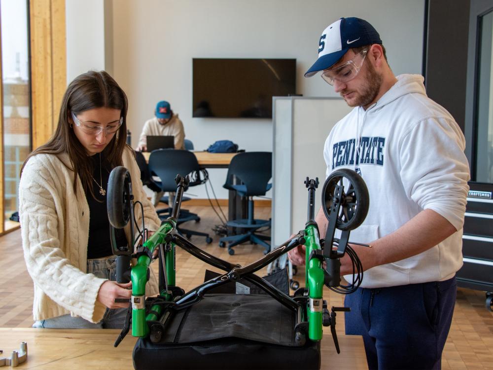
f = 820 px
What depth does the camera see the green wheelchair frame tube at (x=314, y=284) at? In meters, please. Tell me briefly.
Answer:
Around 2.20 metres.
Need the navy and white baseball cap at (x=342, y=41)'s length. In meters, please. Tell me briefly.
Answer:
Looks like 0.27 metres.
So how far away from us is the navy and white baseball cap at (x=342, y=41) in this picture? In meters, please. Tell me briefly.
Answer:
The navy and white baseball cap at (x=342, y=41) sits about 2.73 metres away.
